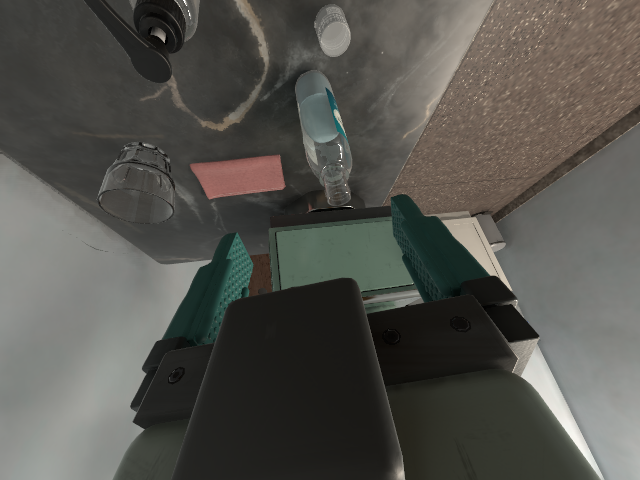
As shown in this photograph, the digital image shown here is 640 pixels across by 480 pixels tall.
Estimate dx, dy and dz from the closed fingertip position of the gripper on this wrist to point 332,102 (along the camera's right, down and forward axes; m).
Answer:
(0.016, -0.148, 0.116)

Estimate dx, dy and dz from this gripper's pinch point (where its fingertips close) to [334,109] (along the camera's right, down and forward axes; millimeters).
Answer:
(18, -137, 111)

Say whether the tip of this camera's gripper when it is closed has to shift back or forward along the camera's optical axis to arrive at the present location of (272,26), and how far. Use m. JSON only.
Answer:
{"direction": "forward", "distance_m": 0.092}

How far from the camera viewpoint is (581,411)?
6.512 feet

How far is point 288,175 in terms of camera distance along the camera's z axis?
1.482 feet

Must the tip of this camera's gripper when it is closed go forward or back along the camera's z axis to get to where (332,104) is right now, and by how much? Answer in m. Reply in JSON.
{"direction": "forward", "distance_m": 0.114}

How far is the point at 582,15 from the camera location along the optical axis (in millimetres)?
991

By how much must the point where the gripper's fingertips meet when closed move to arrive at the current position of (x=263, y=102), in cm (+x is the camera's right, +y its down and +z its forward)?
(-7.1, -17.3, 16.2)

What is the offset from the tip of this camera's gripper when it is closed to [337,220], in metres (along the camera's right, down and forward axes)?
(0.036, -0.033, 0.319)

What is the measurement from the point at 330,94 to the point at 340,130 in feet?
0.194

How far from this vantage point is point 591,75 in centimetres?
125.1

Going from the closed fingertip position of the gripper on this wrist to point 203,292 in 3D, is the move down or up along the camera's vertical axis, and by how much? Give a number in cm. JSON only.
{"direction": "down", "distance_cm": 2.8}

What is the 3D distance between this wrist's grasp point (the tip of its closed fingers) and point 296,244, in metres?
0.284

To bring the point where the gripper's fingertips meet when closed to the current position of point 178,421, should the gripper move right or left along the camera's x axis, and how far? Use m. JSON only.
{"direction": "left", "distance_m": 0.033}

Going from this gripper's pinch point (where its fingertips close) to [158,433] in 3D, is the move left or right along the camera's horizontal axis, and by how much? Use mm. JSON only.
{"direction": "left", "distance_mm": 36}

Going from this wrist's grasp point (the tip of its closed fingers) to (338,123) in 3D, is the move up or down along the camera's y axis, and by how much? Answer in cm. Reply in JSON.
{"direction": "up", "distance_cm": 11.8}

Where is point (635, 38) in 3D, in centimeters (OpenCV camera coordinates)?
(141.5, -90.4, 111.3)

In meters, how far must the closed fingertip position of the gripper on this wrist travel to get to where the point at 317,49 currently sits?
0.238
